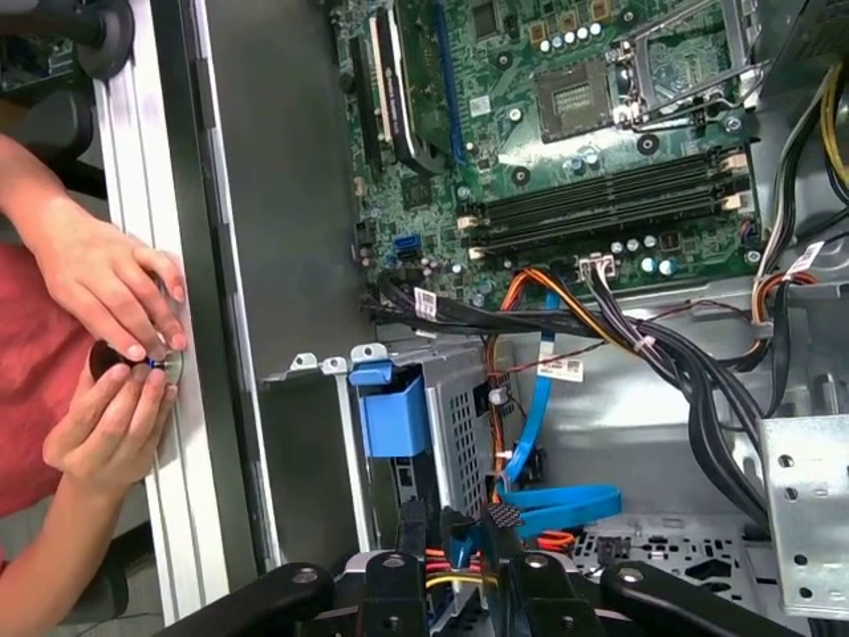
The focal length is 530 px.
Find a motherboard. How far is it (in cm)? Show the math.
Location: (564, 136)
Edge pixels: (351, 157), (750, 135)
Size in pixels = √((750 - 351)² + (157 - 135)²) = 400 px
Actual size ≈ 25.0 cm
Depth = focal length · actual size / size in pixels = 530 · 25.0 / 400 = 33.1 cm
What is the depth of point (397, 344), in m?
0.386
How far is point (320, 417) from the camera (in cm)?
31.2
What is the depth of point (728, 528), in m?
0.307
